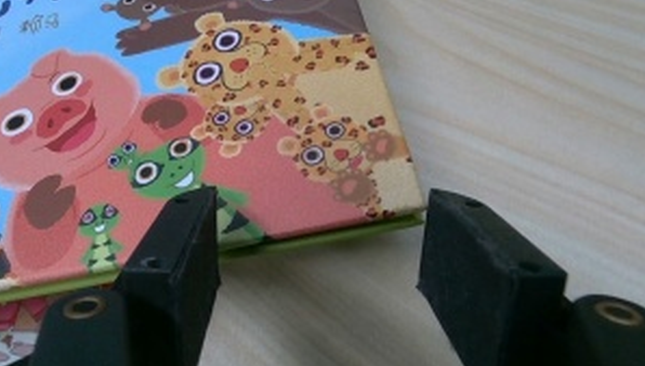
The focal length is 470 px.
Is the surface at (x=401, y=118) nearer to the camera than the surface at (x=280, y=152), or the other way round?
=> surface at (x=280, y=152)
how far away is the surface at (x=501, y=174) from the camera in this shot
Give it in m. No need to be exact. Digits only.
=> 0.14
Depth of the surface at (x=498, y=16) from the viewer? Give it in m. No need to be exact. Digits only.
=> 0.17
